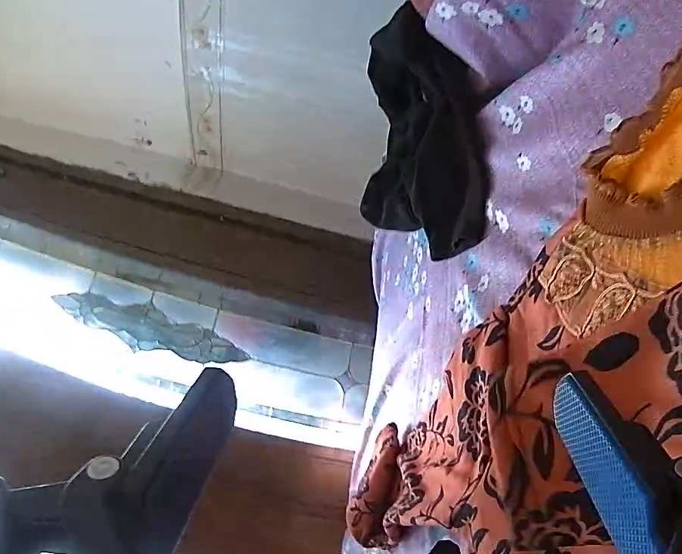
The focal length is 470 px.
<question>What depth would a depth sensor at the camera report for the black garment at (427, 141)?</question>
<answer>54.9 centimeters</answer>
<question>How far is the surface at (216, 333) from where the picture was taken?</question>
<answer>118.1 centimeters</answer>
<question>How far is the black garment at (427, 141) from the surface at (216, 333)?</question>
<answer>82.8 centimeters</answer>
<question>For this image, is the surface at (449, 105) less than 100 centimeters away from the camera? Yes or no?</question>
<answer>yes</answer>
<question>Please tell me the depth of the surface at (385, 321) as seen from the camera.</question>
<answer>80.9 centimeters</answer>
